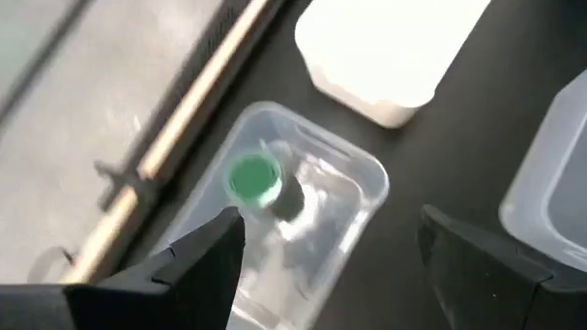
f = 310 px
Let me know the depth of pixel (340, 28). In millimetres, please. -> Approx. 372 millimetres.
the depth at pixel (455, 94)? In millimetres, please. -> Approx. 349 millimetres.
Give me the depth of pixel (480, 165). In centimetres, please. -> Approx. 32.8 centimetres.
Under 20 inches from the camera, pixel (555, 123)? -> Yes.
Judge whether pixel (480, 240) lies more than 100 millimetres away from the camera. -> No.
